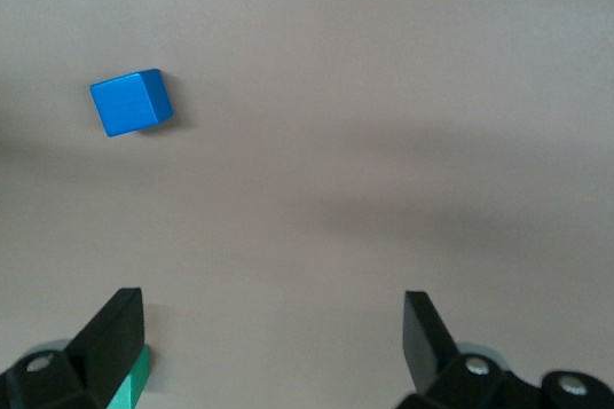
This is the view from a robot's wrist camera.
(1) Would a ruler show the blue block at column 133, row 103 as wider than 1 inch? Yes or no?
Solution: yes
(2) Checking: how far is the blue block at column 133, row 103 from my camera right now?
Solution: 15.6 inches from the camera.
